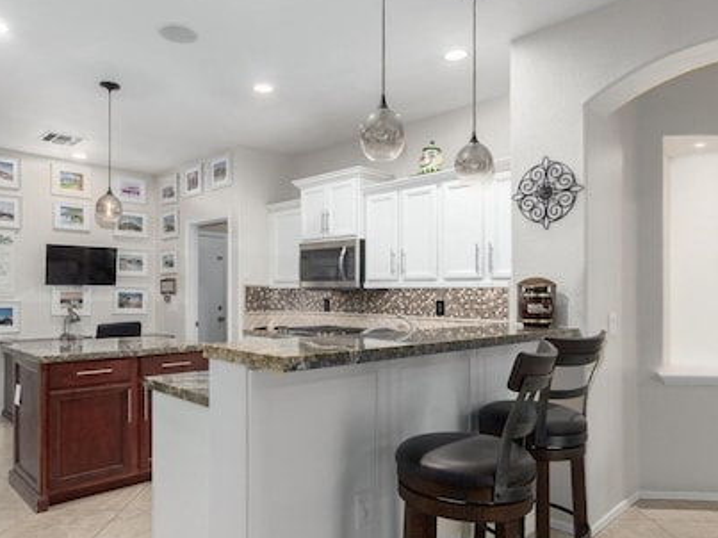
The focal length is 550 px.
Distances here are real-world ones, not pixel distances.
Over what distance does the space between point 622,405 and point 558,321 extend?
814mm

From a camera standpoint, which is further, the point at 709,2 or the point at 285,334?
the point at 285,334

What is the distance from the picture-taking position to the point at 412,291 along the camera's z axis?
16.9ft

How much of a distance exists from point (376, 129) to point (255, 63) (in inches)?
66.0

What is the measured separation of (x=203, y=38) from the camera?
334 centimetres

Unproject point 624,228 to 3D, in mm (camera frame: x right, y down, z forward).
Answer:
(1632, -248, 3501)

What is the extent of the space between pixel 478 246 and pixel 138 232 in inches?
182

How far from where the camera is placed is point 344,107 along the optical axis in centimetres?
472

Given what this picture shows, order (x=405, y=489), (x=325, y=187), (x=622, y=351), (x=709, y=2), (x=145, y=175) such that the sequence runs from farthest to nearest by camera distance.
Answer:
(x=145, y=175), (x=325, y=187), (x=622, y=351), (x=709, y=2), (x=405, y=489)

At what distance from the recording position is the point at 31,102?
172 inches

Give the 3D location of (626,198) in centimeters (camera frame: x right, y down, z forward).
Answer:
(166, -44, 354)

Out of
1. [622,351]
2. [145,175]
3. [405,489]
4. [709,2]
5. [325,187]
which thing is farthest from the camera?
[145,175]

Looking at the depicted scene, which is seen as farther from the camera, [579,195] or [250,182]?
[250,182]

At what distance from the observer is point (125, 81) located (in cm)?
396

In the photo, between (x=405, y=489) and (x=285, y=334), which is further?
(x=285, y=334)

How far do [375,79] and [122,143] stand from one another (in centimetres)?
303

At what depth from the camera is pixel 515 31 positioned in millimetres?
3309

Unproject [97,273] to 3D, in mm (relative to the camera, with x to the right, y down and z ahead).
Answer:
(-3142, 53, 6329)

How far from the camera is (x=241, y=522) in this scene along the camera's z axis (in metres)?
1.68

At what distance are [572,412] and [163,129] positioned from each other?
4.42 m

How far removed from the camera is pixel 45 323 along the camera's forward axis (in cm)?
603

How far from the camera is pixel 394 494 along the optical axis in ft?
7.17

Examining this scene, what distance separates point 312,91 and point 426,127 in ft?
4.12
